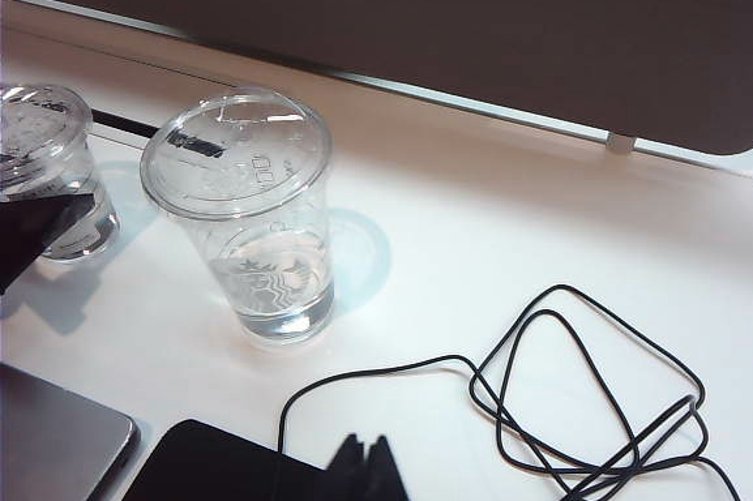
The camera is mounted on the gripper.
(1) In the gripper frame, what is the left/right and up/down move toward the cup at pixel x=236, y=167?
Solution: 90 mm to the left / 47 mm down
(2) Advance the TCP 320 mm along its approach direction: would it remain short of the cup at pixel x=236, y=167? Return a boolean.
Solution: False
